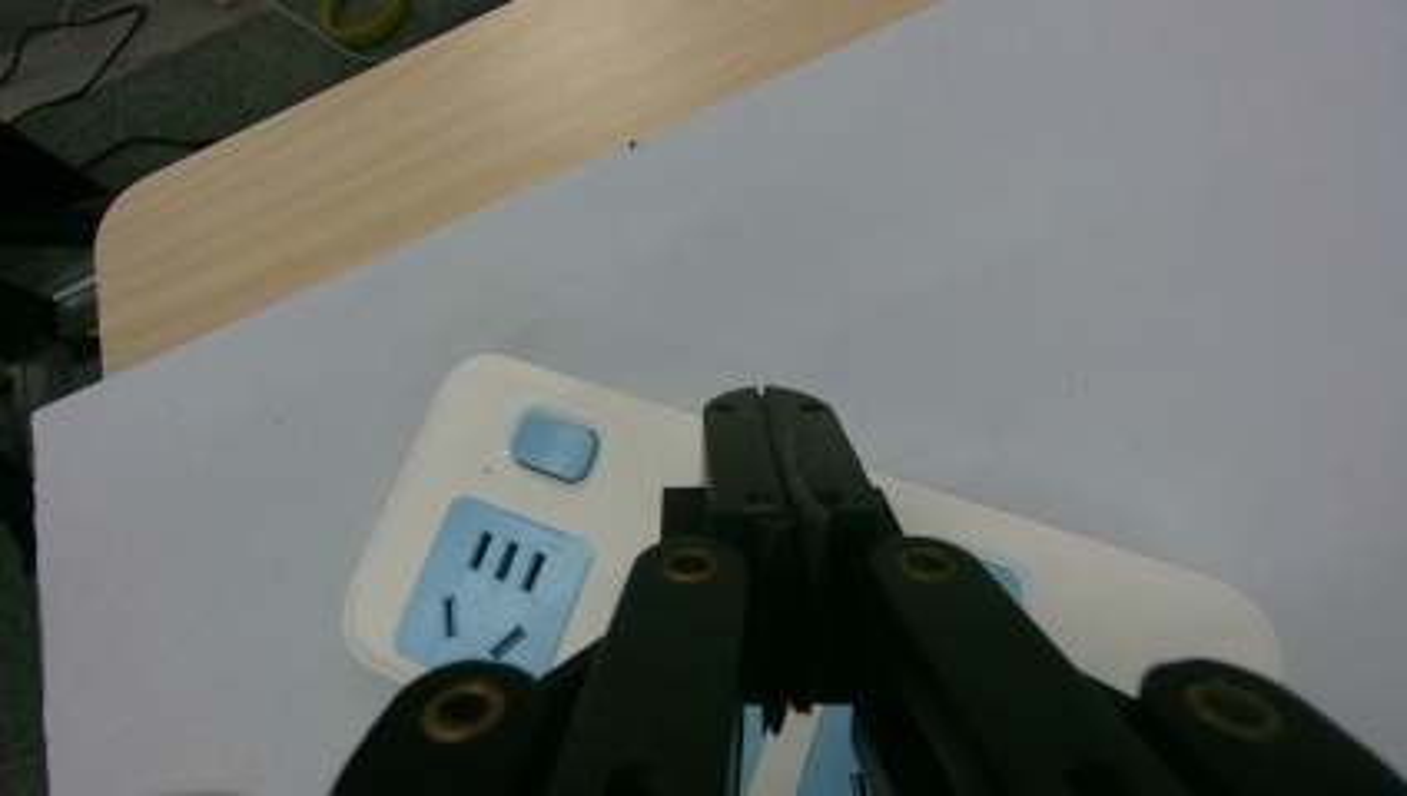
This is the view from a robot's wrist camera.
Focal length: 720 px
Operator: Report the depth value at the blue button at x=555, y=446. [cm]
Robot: I'd estimate 15 centimetres.
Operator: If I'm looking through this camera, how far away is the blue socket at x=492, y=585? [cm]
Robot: Around 14 centimetres.
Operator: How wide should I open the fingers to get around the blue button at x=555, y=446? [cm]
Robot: Around 1 centimetre across.
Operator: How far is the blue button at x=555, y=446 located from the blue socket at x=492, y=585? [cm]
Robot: Straight line: 3 centimetres.
